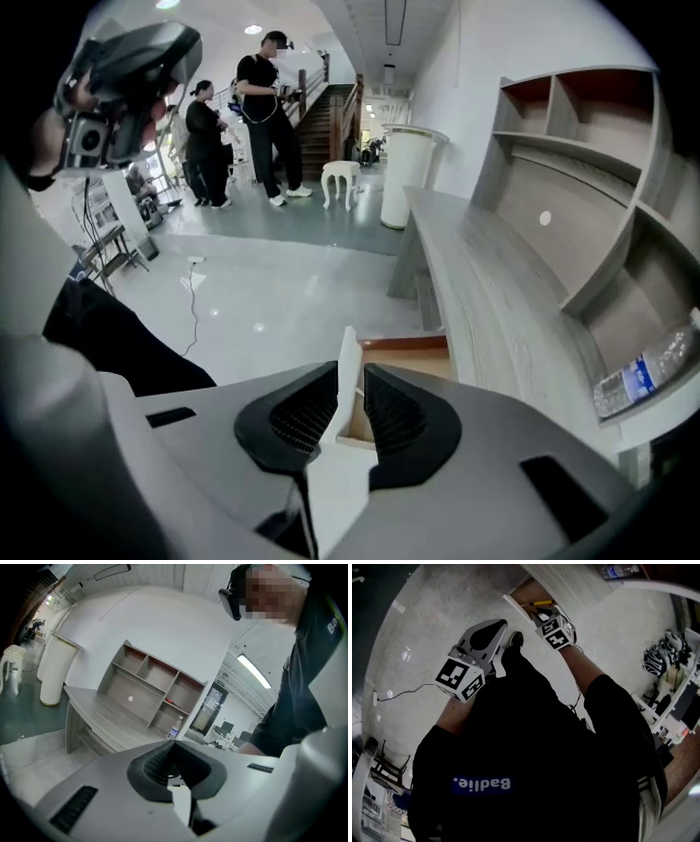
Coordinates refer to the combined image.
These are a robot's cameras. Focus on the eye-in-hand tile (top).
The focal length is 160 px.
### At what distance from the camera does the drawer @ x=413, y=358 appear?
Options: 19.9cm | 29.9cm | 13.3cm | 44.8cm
29.9cm

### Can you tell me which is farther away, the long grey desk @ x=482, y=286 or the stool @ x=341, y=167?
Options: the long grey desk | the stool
the stool

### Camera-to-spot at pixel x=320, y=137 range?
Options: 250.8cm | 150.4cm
250.8cm

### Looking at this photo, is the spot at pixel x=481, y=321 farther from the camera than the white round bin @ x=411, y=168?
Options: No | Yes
No

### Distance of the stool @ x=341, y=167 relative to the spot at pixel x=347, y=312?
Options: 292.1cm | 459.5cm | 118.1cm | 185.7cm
118.1cm

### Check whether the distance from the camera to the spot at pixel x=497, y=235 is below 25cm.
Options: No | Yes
No

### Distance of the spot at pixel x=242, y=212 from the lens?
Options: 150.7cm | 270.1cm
150.7cm

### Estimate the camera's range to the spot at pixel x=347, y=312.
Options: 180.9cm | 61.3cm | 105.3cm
105.3cm

